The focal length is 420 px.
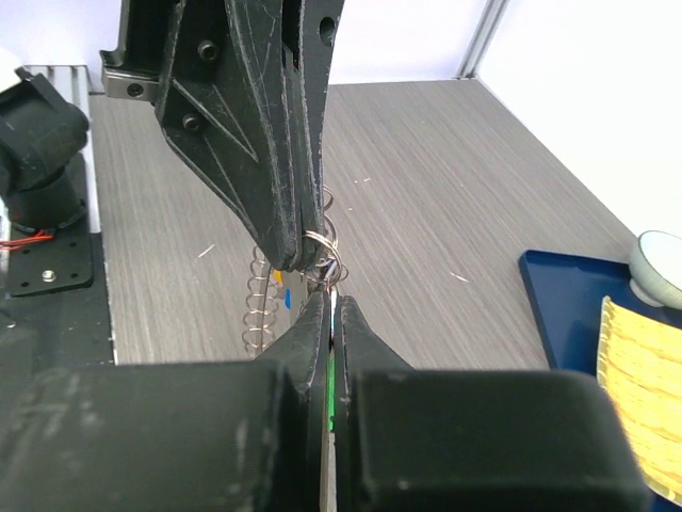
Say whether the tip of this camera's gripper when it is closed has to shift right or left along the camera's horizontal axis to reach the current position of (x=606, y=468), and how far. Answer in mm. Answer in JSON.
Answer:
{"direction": "right", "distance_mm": 22}

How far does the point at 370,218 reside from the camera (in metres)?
0.54

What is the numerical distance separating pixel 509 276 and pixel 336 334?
0.46 m

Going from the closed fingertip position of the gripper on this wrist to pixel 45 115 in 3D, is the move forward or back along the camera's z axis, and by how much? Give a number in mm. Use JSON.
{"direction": "forward", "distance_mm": 196}

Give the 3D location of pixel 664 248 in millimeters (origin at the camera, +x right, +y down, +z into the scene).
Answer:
(415, -10, 532)

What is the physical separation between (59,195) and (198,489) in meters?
0.46

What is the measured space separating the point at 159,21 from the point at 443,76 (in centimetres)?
83.6

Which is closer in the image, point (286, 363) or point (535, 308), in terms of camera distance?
point (286, 363)

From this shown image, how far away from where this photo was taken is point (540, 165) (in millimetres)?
690

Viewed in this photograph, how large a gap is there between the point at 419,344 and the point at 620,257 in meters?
0.36

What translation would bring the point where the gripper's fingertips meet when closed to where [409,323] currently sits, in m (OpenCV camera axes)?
(0.075, 0.055, 0.298)

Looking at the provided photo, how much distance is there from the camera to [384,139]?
65.1 cm

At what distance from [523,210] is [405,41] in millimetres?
407

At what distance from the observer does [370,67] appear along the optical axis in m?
0.79

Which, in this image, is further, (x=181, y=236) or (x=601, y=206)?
(x=601, y=206)

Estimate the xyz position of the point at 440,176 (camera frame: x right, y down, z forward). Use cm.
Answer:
(14.5, -11.7, 61.9)

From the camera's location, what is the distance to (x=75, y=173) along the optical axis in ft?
1.58

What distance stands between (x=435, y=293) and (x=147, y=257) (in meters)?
0.32

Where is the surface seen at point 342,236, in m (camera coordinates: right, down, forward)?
(0.000, -0.023, 0.506)

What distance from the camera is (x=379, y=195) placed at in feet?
1.86

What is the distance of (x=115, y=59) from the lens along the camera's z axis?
158 millimetres

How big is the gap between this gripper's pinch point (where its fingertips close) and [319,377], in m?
0.07

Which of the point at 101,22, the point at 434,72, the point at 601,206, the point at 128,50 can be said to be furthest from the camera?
the point at 434,72

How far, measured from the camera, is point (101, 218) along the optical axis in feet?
1.50

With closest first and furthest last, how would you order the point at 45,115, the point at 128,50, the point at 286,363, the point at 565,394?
the point at 565,394
the point at 286,363
the point at 128,50
the point at 45,115

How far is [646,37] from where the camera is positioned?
0.59 metres

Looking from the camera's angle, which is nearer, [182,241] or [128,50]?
[128,50]
